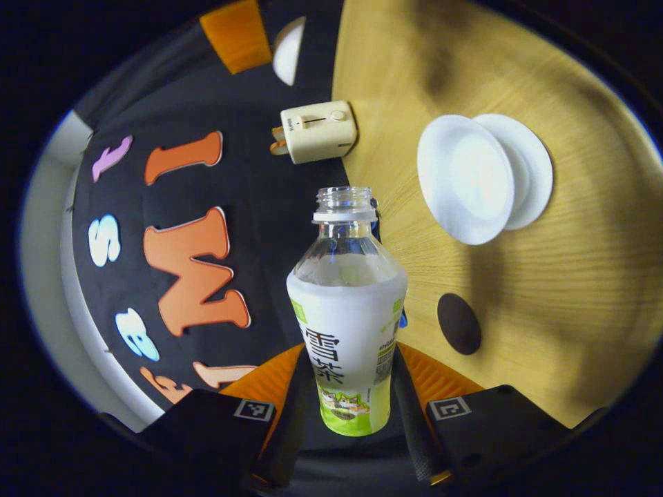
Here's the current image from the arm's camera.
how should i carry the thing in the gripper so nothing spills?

keep it upright

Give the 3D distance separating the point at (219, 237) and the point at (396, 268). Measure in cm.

It's about 56.4 centimeters.

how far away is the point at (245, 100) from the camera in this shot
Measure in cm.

That's 45.9 centimeters.

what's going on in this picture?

a gripper is holding an open plastic bottle with a green and white label, near a small cream toaster, a white cup or bowl on a saucer, a dark round disc on a wood surface, and colorful letters on a black background.

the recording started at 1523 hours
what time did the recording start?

1523 hours

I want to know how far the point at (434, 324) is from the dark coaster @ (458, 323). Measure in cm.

roughly 7.7 centimeters

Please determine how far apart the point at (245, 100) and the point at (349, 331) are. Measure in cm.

~69.2 centimeters

